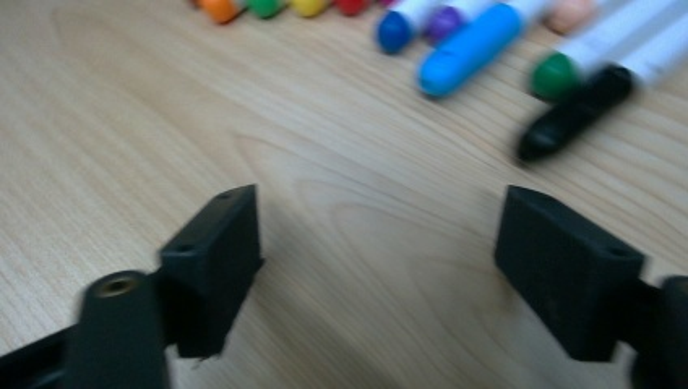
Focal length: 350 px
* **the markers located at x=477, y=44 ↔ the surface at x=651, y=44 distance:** 61 millimeters
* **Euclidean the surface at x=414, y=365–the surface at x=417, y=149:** 68 millimeters
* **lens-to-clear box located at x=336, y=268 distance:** not found
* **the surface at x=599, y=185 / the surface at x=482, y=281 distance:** 53 millimeters
